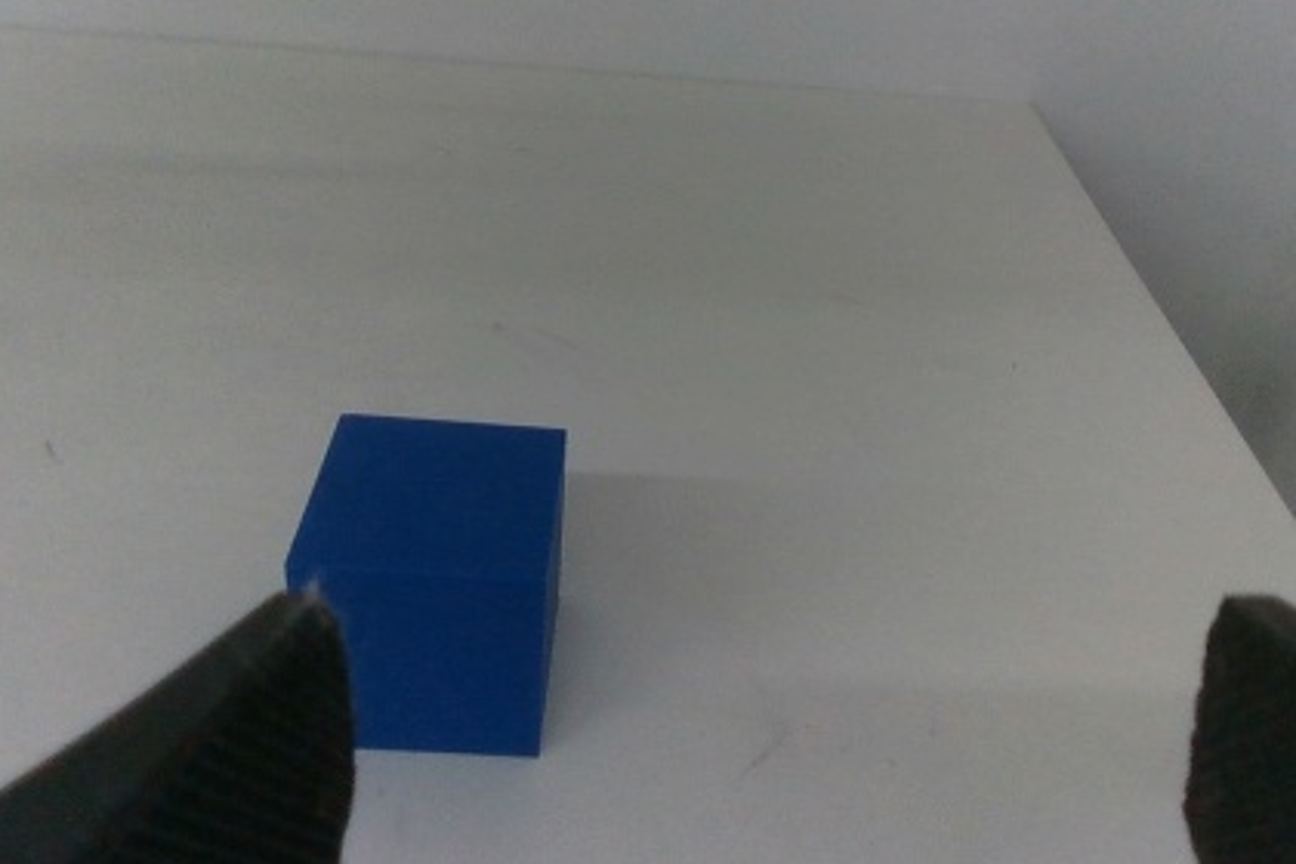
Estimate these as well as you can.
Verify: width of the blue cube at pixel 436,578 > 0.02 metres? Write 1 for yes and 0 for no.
1
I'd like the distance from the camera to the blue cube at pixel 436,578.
267 millimetres
